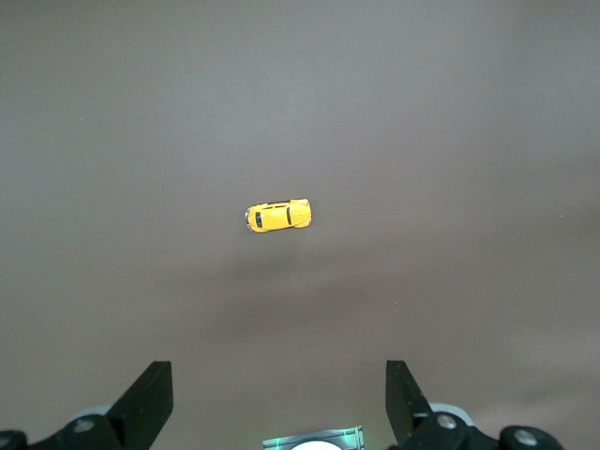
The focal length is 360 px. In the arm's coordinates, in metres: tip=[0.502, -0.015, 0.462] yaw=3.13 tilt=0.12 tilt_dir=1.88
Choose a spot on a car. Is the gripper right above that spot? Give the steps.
Car: at (278, 216)
Going straight down, the gripper lands at: (285, 212)
Offset right in the image ≈ -0.012 m
Offset up in the image ≈ -0.005 m
Image right, in the arm's axes = (cos(yaw), sin(yaw)) = (cos(3.13), sin(3.13)) = (-1.000, 0.012)
Image up, in the arm's axes = (-sin(yaw), cos(yaw)) = (-0.012, -1.000)
Move = offset right × image right + offset up × image up = -0.012 × (-1.000, 0.012) + (-0.005) × (-0.012, -1.000) = (0.012, 0.005) m
Goal = tip + move = (0.502, -0.015) + (0.012, 0.005) = (0.514, -0.010) m
Distance to move = √(0.012² + 0.005²) = 0.013 m
Lined up (within 0.02 m)? 0.013 < 0.02, so yes
